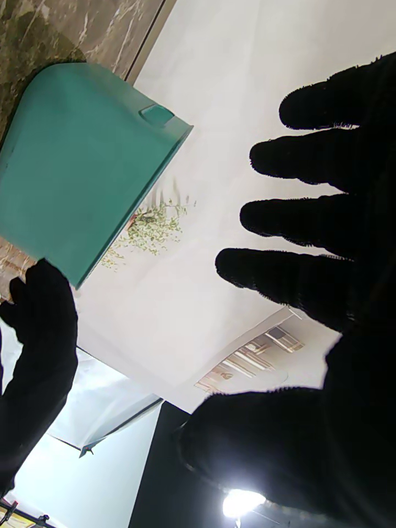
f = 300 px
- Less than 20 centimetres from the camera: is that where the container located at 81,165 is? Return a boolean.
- False
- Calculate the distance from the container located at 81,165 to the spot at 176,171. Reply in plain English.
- Measured in 3D, the distance from the container located at 81,165 to the spot at 176,171 is 40 centimetres.
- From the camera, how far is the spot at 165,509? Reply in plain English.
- Looking through the camera, the spot at 165,509 is about 316 centimetres away.
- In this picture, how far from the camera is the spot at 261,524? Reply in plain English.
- Seen from the camera, the spot at 261,524 lies at a depth of 268 centimetres.
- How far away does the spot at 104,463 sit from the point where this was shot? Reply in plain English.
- The distance from the camera to the spot at 104,463 is 311 centimetres.
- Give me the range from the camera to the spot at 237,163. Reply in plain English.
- The camera sees the spot at 237,163 at a depth of 64 centimetres.
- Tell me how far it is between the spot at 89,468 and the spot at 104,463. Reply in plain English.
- The direct distance between the spot at 89,468 and the spot at 104,463 works out to 16 centimetres.
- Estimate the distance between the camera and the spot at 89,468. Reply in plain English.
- From where the picture was taken, the spot at 89,468 is about 299 centimetres away.
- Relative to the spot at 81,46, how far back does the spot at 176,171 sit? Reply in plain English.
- Along the depth axis, the spot at 176,171 lies beyond the spot at 81,46 by 37 centimetres.
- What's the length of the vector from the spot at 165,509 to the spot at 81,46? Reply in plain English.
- The real-world distance between the spot at 165,509 and the spot at 81,46 is approximately 392 centimetres.
